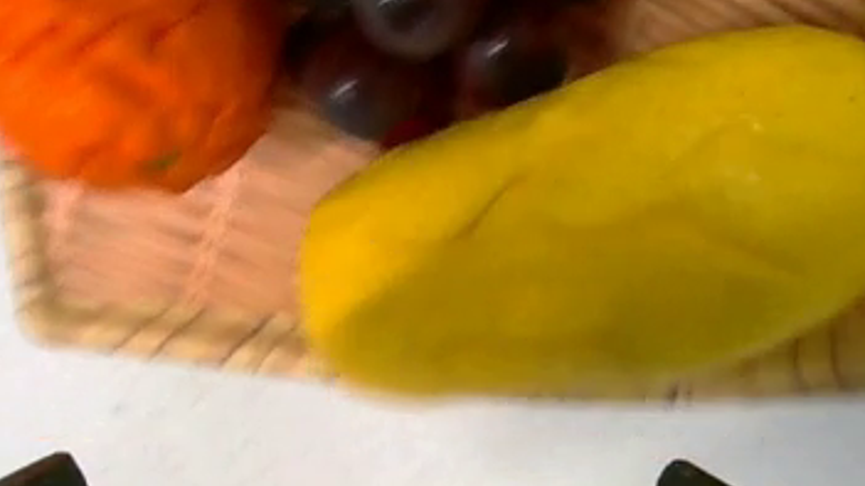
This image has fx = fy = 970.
<question>How far do I need to slide sideways to line up with the orange ball near (87,40)? A rough figure will do. Say it as you would aloud.</question>
<answer>left five centimetres</answer>
